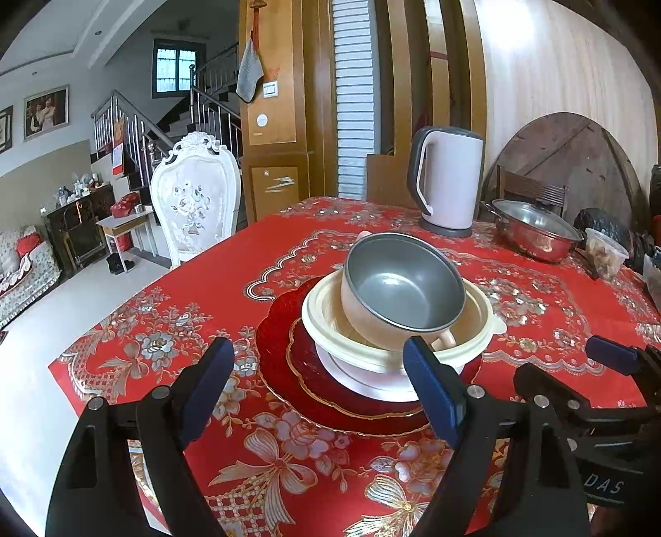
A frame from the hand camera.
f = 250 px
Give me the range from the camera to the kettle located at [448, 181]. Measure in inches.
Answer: 18.9 in
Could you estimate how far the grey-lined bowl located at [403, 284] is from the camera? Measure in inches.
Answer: 9.0 in
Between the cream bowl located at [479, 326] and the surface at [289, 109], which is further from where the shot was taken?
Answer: the surface at [289, 109]
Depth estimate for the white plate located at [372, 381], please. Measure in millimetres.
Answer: 156 mm
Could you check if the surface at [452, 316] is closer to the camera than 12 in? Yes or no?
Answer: yes
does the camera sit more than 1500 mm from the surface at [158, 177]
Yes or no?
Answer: no
